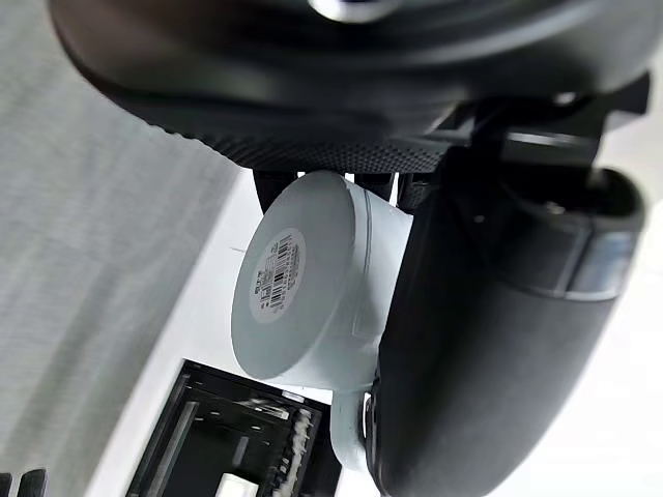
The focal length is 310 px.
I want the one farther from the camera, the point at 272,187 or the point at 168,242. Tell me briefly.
That's the point at 168,242.
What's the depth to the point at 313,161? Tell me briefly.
9.6 centimetres or so.
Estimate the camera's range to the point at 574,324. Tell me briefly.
Roughly 4.2 centimetres from the viewpoint.
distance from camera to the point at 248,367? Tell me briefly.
9.6 centimetres or so.
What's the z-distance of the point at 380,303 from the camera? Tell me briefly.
Roughly 7.8 centimetres.
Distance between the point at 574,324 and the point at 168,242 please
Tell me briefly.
114.8 centimetres
